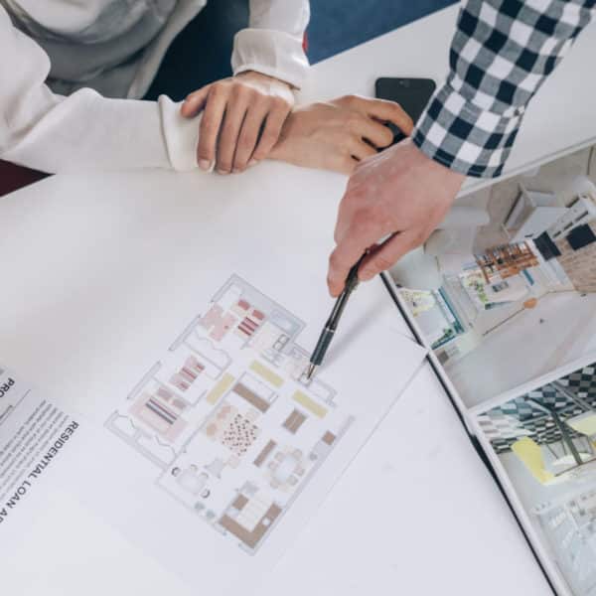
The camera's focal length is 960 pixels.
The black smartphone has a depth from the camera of 39 inches.
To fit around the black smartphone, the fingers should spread 2 inches.
